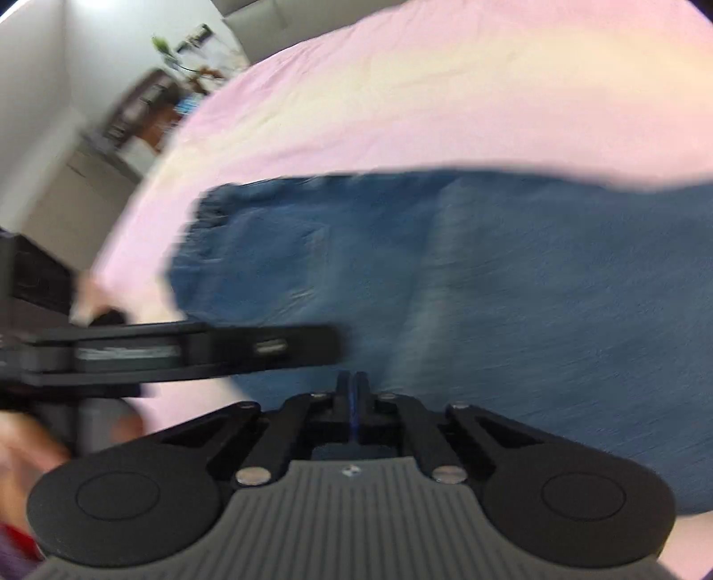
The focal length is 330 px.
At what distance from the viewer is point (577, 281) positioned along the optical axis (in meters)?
0.184

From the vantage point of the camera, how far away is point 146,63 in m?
1.289

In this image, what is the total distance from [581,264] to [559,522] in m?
0.199

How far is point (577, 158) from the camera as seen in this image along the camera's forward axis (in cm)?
22.4

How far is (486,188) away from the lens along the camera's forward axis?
25.3 cm

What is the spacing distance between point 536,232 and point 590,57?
0.314 metres

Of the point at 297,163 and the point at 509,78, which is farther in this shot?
the point at 297,163

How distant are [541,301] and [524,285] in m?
0.017

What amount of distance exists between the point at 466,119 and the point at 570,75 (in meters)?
0.158

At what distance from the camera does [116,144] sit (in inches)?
58.67

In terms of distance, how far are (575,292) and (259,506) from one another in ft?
0.694

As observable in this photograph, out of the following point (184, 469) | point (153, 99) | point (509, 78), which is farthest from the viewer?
point (153, 99)

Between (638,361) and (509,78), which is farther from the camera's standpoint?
(509,78)

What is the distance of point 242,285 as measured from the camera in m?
0.303

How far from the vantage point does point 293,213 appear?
0.319 m

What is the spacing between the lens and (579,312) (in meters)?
0.176

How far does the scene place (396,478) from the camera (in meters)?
0.055

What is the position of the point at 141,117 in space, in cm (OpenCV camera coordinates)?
(-115.4, -96.9, 131.0)

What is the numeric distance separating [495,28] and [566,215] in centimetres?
41.4

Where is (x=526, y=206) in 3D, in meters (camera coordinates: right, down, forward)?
(0.131, -0.071, 0.227)

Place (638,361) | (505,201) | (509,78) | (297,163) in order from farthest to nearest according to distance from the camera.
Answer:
(297,163) > (509,78) > (505,201) > (638,361)

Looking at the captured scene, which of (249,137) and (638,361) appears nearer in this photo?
(638,361)

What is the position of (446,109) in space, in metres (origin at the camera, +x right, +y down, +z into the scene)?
(0.105, -0.221, 0.336)
